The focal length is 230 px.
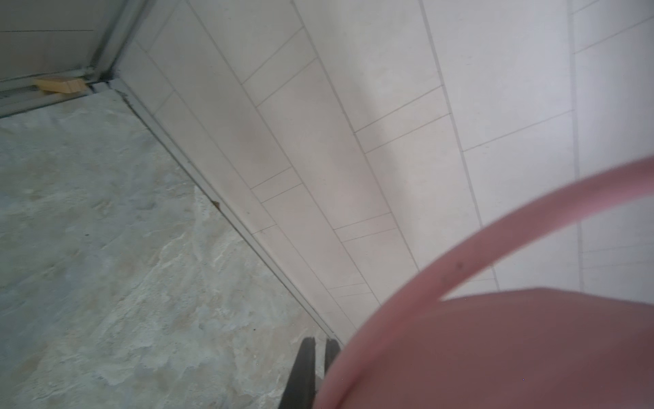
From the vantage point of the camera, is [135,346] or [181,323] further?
[181,323]

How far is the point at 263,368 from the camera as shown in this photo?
0.49m

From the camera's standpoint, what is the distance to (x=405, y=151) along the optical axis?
1.204 ft

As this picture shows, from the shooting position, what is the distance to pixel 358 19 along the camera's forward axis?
28.8 cm

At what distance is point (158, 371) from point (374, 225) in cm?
43.0

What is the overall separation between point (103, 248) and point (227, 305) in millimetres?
224

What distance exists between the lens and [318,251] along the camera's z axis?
563mm

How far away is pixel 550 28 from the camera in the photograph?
9.82 inches

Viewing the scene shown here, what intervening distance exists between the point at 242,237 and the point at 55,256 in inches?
11.95

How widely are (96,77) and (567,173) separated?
754 mm

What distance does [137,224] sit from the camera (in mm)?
372

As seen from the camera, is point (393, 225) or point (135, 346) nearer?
point (135, 346)

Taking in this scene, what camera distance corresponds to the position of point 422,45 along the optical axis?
0.940 feet

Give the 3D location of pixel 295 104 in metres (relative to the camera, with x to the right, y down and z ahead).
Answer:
(-0.034, -0.171, 0.371)

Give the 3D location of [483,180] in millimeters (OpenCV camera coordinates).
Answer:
(263, -54, 358)

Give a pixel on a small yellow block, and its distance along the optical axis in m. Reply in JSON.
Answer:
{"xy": [60, 84], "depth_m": 0.341}

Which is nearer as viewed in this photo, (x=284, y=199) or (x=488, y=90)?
(x=488, y=90)

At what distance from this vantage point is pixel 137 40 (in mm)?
376
